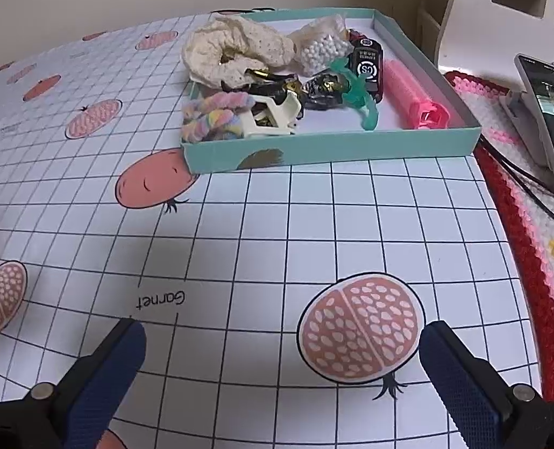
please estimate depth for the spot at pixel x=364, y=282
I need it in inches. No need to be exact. 7 inches
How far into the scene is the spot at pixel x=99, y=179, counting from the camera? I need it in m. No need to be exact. 0.25 meters
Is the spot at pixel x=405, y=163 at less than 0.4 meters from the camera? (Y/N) Y
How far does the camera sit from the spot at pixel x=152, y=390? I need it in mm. 148 millimeters
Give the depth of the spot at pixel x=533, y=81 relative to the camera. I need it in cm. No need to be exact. 24 centimeters
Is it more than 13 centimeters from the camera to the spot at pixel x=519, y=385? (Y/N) N
